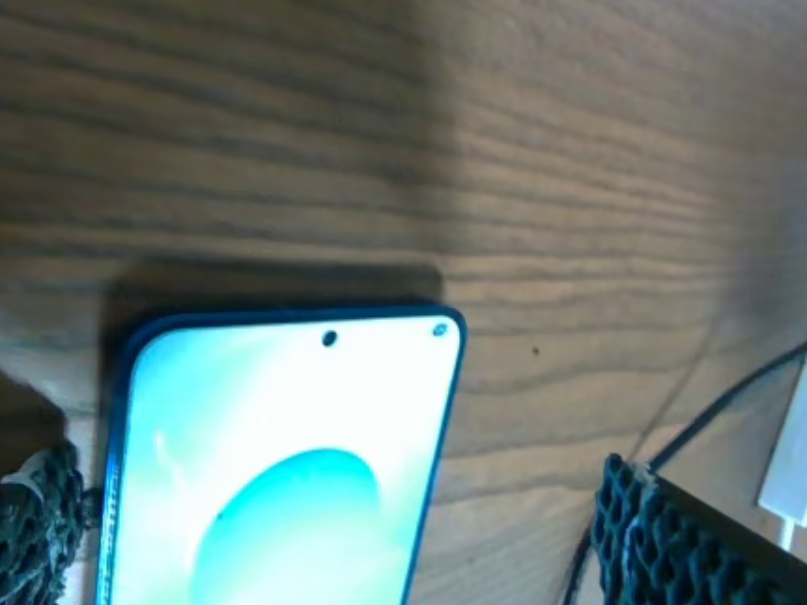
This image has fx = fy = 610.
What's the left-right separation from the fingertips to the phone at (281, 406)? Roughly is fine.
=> 10 mm to the left
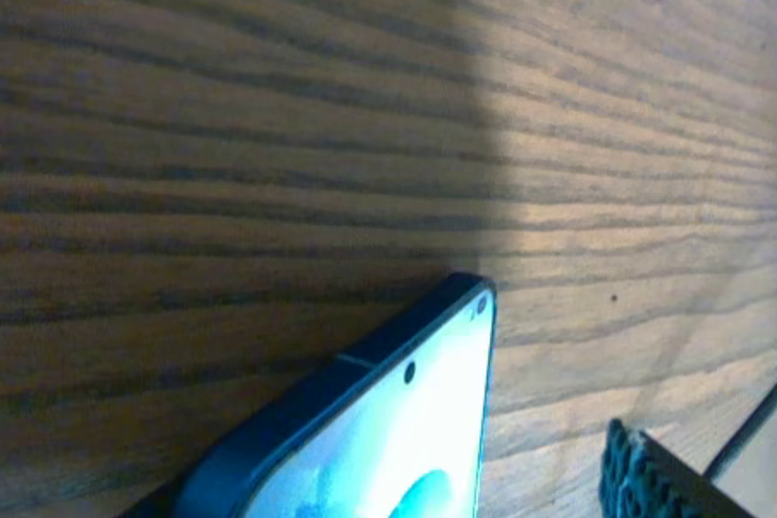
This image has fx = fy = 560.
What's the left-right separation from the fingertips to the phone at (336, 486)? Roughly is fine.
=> 16 mm to the left
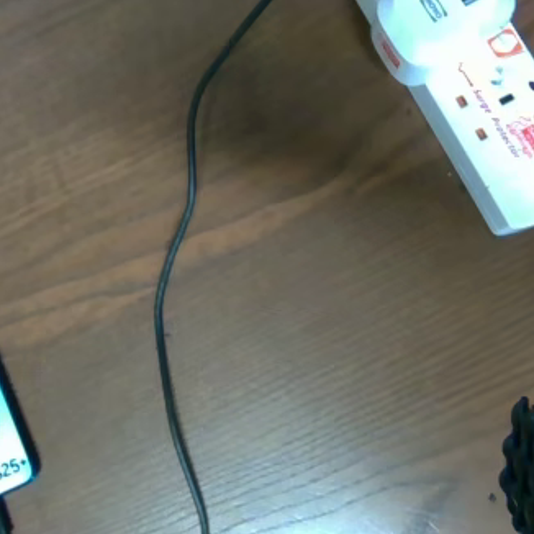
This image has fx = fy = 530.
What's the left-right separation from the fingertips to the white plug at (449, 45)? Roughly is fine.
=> 118 mm to the right
